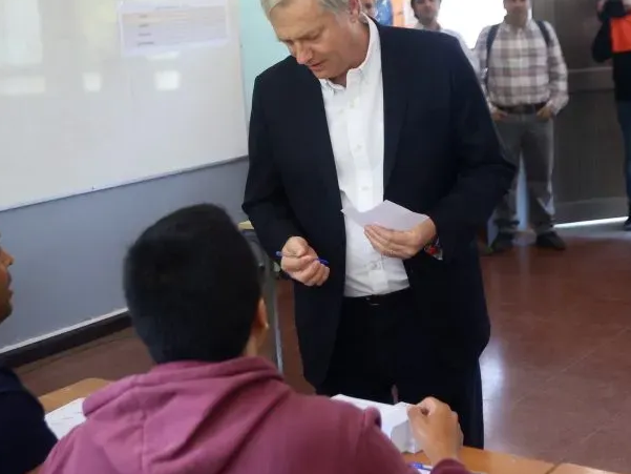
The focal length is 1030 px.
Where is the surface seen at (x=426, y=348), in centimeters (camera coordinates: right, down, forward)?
(24, 24, 217)

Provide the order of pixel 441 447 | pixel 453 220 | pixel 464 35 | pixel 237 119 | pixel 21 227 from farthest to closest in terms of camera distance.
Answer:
1. pixel 464 35
2. pixel 237 119
3. pixel 21 227
4. pixel 453 220
5. pixel 441 447

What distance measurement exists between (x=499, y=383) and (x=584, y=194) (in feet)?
11.0

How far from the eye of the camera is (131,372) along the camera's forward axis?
4752mm

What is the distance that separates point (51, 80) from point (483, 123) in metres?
3.36

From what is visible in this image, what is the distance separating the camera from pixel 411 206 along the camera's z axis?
84.0 inches

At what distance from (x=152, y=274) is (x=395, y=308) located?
1.00 meters

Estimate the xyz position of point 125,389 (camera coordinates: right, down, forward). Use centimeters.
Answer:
(-22, 18, 122)

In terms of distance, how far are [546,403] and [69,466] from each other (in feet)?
9.95

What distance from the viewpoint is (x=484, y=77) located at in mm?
6492

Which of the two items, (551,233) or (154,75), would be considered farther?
(551,233)

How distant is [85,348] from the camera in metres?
5.29

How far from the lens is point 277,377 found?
125cm

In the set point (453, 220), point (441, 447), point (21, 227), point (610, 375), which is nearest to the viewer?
point (441, 447)

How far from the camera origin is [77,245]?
529 cm

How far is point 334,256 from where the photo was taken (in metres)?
2.16

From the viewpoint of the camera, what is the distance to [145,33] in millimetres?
5475

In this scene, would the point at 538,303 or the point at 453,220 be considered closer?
the point at 453,220

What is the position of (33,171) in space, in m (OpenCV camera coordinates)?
(-1.36, -0.31, 5.01)

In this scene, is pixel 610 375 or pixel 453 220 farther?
pixel 610 375

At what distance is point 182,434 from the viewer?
3.79 ft

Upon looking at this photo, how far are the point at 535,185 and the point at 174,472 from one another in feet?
18.8

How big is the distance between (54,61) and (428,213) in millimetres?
3407
